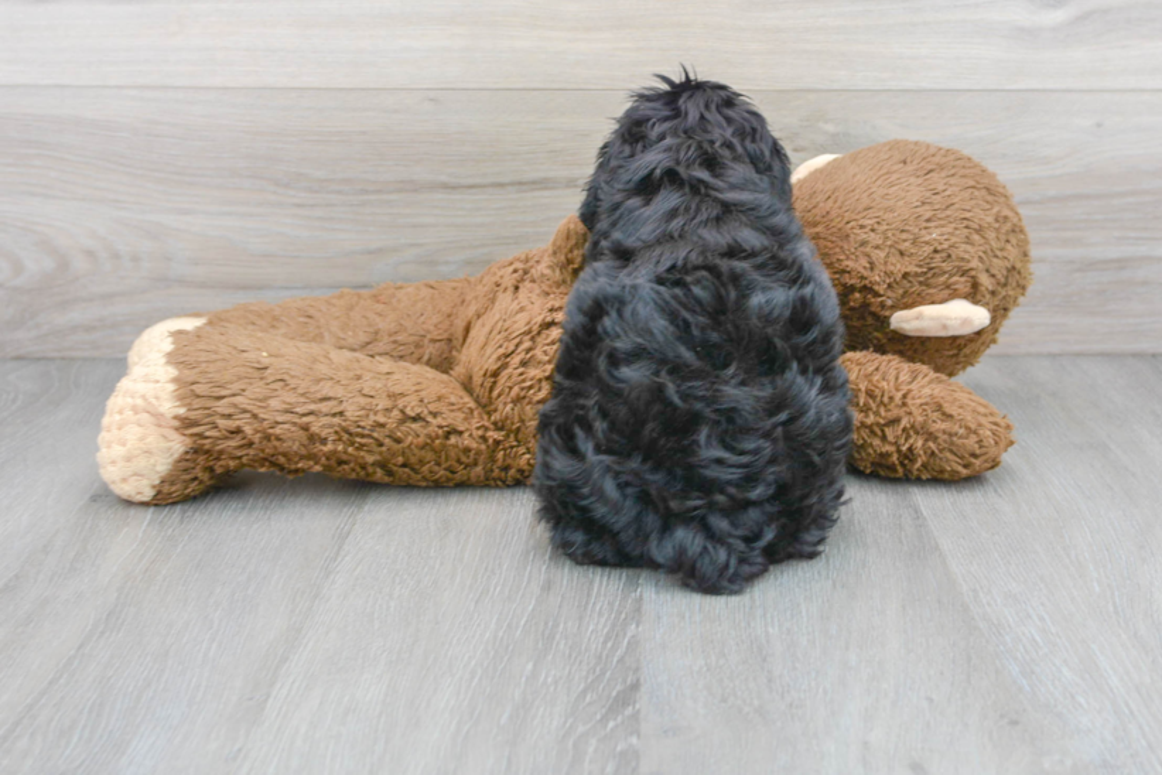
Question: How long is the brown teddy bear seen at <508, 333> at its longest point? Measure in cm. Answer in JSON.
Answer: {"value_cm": 56.0}

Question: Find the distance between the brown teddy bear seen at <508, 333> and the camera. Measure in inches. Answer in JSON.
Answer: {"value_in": 36.0}

